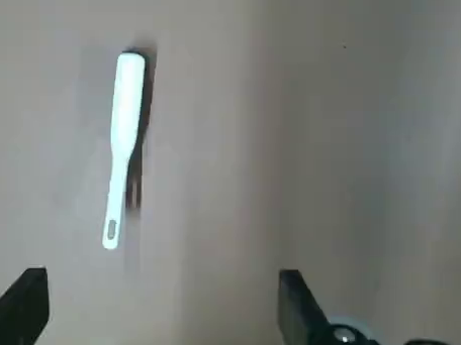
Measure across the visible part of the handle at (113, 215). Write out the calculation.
Actual span ≈ 12.6 cm
Opposite edges: (109, 249), (120, 161)
Span in the image = √((120 − 109)² + (249 − 161)²) = 89 px
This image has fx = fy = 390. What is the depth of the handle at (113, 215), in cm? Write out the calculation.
Distance from the camera = focal length × actual span / span in the image = 390 × 12.6 / 89 = 55.2 cm
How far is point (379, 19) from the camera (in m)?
0.58
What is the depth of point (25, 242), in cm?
64.8
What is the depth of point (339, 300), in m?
0.65
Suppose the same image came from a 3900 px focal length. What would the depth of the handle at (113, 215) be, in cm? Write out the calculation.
Distance from the camera = focal length × actual span / span in the image = 3900 × 12.6 / 89 = 552.1 cm
